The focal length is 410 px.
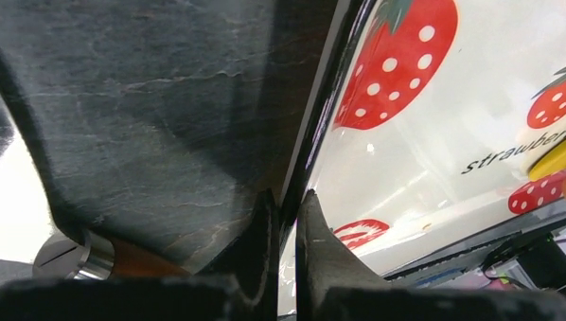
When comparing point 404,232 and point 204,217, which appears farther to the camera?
point 404,232

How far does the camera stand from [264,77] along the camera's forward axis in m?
0.105

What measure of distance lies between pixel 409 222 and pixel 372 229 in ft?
0.131

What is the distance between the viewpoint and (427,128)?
170 millimetres

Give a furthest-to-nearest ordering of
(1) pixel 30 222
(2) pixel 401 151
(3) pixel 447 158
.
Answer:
(3) pixel 447 158 > (2) pixel 401 151 > (1) pixel 30 222

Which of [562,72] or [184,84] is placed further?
[562,72]

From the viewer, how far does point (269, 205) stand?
126mm

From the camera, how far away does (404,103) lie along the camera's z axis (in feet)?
0.471

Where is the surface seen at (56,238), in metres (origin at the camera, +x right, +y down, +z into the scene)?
(-0.060, 0.020, 0.110)

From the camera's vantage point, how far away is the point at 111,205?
0.123m

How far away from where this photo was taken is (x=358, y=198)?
0.197 metres

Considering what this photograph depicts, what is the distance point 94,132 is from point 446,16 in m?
0.099

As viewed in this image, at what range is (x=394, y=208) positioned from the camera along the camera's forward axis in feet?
0.779

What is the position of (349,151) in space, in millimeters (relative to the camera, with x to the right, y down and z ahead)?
(25, -4, 154)

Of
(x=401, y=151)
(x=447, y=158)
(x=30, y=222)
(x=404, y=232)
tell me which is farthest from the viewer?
(x=404, y=232)

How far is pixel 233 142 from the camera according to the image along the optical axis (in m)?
0.122

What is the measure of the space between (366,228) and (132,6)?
0.199 m

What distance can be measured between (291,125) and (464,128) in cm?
10.2

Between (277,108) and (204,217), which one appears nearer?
(277,108)

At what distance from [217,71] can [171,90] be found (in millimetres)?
11

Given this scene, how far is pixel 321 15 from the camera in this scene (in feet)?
0.313

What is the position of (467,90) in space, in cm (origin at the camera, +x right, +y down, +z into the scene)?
(7.2, -2.8, 15.8)

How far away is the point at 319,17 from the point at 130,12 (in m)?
0.042
